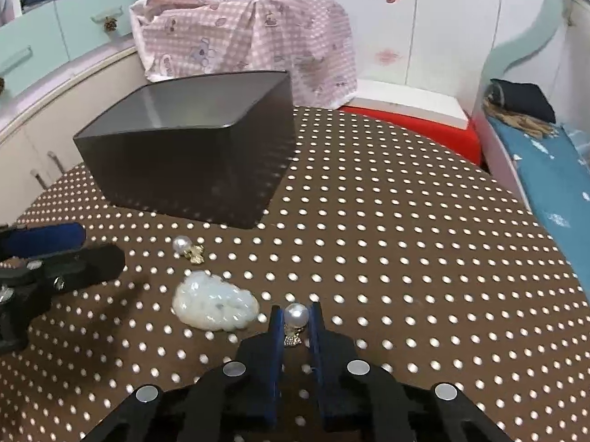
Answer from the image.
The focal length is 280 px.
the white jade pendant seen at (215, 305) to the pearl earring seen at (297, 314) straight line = 4.1 cm
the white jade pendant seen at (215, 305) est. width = 2.6 cm
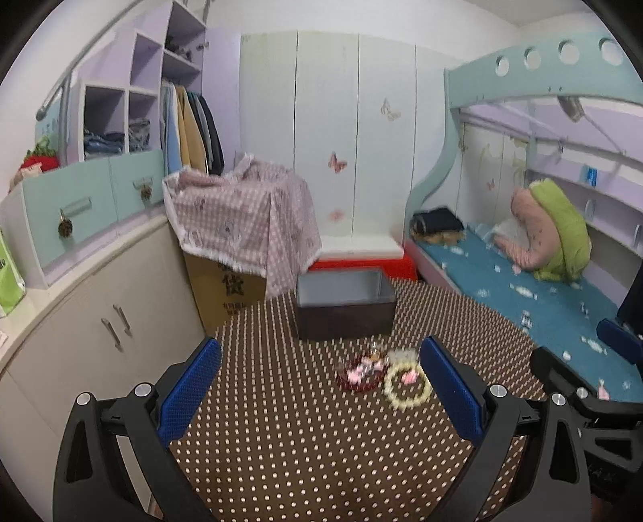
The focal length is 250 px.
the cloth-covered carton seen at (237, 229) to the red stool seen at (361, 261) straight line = 79.6 cm
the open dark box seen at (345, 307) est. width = 14.0 cm
